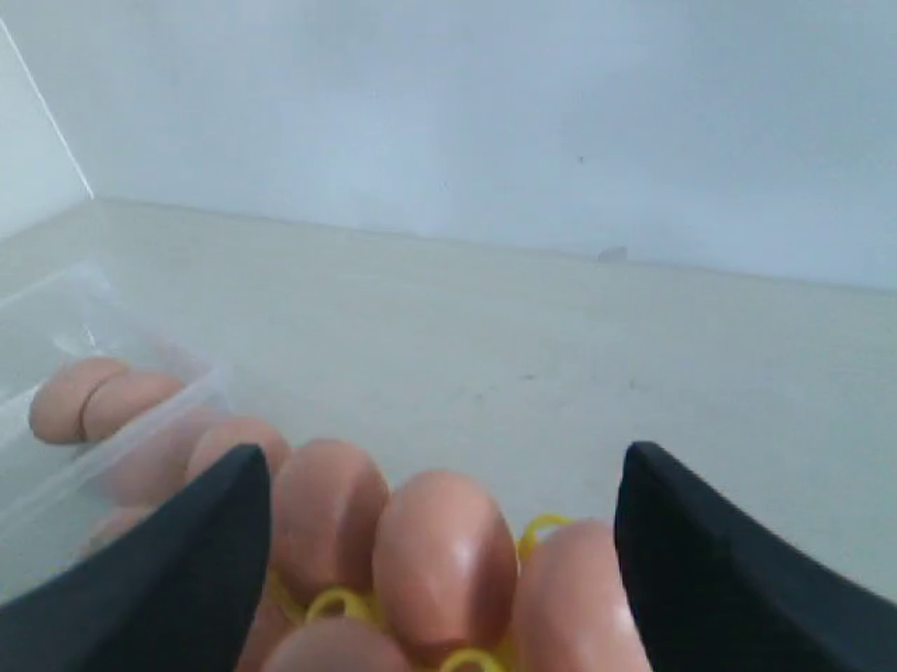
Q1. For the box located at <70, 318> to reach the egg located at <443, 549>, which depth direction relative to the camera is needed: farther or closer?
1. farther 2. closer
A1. 2.

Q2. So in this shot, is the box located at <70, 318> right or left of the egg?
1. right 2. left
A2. 2.

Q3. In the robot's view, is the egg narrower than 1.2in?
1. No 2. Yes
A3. 1.

